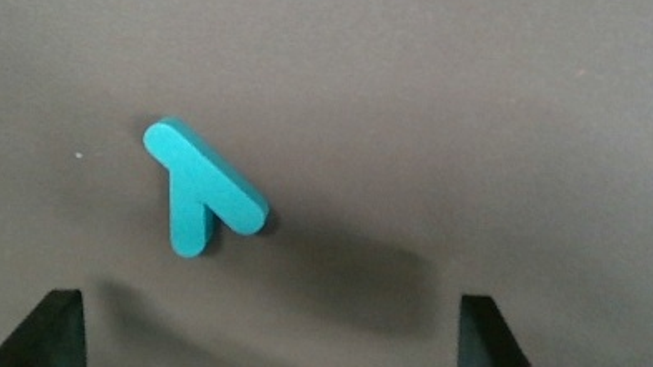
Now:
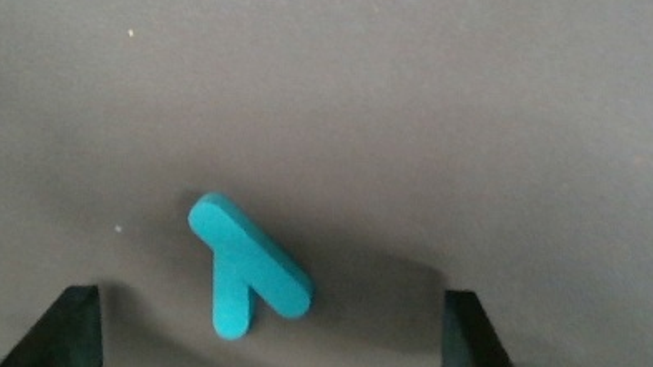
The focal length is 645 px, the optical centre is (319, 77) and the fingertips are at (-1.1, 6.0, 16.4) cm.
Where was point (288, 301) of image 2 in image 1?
[243, 218]
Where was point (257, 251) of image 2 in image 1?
[213, 172]
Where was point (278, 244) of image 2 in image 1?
[237, 170]
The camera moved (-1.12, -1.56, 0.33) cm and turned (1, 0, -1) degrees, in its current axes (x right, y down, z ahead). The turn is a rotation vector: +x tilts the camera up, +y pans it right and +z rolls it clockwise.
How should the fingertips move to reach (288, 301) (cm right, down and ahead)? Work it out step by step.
Same point in image 1: (243, 218)
Lens distortion: small
With the camera's turn undone = (243, 218) rotated by (-1, 0, 1) degrees = (240, 228)
Disparity in y = 228 - 301 = -73 px
Pixels from centre = 228 - 77 = 151 px
Depth = (focal length * move down - pixels from centre * move ahead) / disparity = (645 * (-1.56) - 151 * 0.33) / (-73) = (-1006.2 - 49.83) / (-73) = -1056.03 / (-73) = 14.5 cm
Right of the camera = (x - centre x) * depth / focal length = (288 - 319) * 14.5 / 645 = -0.7 cm
Down from the camera = (y - centre y) * depth / focal length = (301 - 77) * 14.5 / 645 = 5.0 cm
Offset = (right, down, depth) - fingertips = (-0.7, 5.0, 14.5) - (-1.1, 6.0, 16.4) = (0.4, -1.0, -1.9) cm
Is that point where the fingertips would close? maybe
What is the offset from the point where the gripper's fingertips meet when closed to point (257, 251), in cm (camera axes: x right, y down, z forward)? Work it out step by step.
Same point in image 1: (213, 172)
Lens distortion: small
With the camera's turn undone = (213, 172) rotated by (-1, 0, 1) degrees = (211, 182)
Disparity in y = 182 - 251 = -69 px
Pixels from centre = 182 - 77 = 105 px
Depth = (focal length * move down - pixels from centre * move ahead) / disparity = (645 * (-1.56) - 105 * 0.33) / (-69) = (-1006.2 - 34.65) / (-69) = -1040.85 / (-69) = 15.1 cm
Right of the camera = (x - centre x) * depth / focal length = (257 - 319) * 15.1 / 645 = -1.5 cm
Down from the camera = (y - centre y) * depth / focal length = (251 - 77) * 15.1 / 645 = 4.1 cm
Offset = (right, down, depth) - fingertips = (-1.5, 4.1, 15.1) - (-1.1, 6.0, 16.4) = (-0.4, -1.9, -1.3) cm
Is that point where the fingertips would close? no
